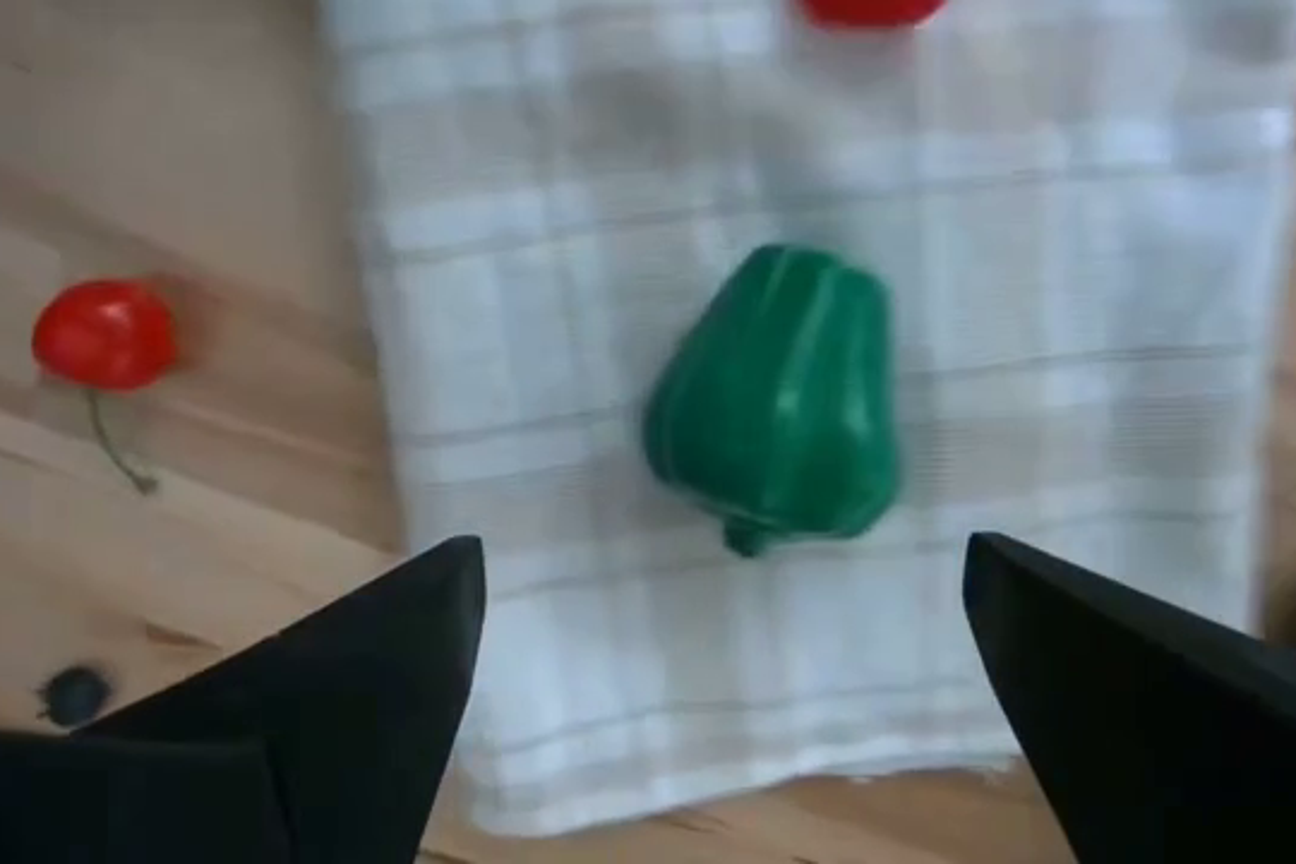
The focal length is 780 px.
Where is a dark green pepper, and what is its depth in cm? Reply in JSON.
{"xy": [771, 428], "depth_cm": 14.3}
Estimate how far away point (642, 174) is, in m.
0.16
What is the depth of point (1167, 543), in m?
0.18
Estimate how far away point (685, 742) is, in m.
0.19
